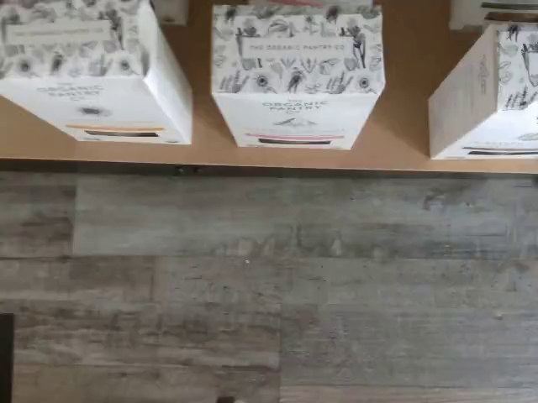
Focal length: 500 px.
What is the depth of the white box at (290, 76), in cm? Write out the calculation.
Real size ≈ 12.1 cm
Opposite edges: (212, 75), (384, 79)
Apparent size = √((384 - 212)² + (79 - 75)²) = 172 px
Depth = focal length · real size / apparent size = 500 · 12.1 / 172 = 35.2 cm
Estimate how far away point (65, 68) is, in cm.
35.9
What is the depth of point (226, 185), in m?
0.605
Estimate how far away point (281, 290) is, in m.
0.587
